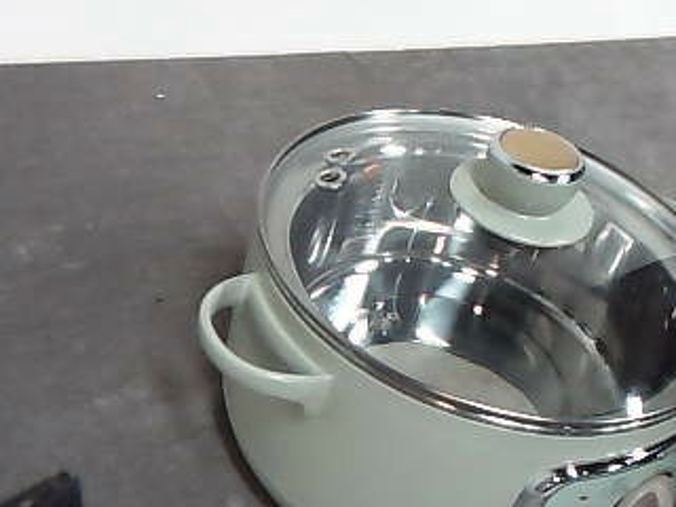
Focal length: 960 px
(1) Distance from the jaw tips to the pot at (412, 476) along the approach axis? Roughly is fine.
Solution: 236 millimeters
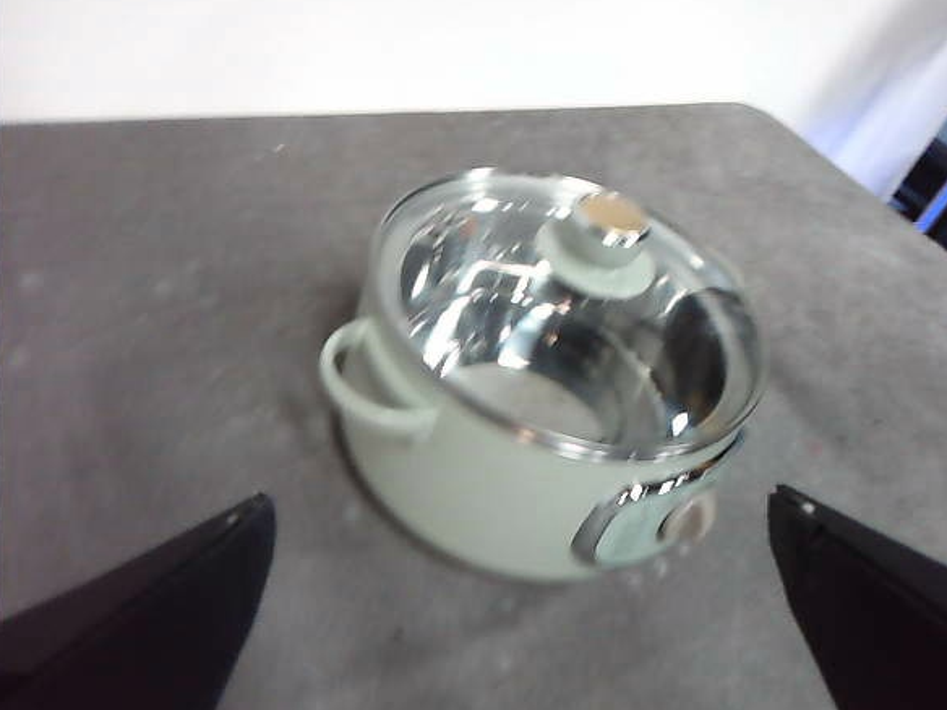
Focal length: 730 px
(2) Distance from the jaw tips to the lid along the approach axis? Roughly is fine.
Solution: 385 millimeters
